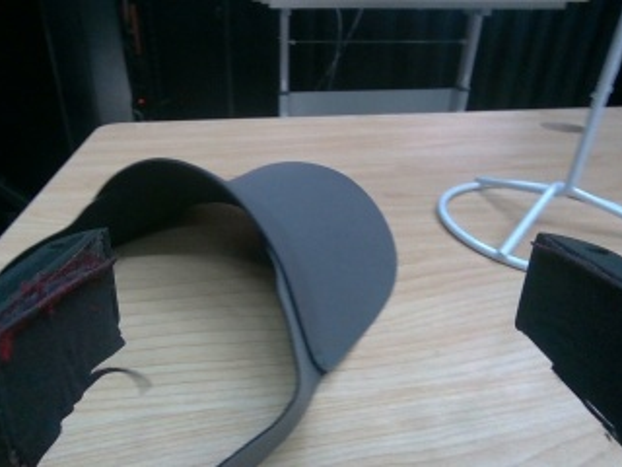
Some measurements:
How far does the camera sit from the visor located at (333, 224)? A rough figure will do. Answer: 24 centimeters
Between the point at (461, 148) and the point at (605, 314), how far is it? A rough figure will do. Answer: 39 centimeters
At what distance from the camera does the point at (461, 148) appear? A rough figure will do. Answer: 44 centimeters
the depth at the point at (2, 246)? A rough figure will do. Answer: 25 centimeters
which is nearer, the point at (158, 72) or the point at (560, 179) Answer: the point at (560, 179)
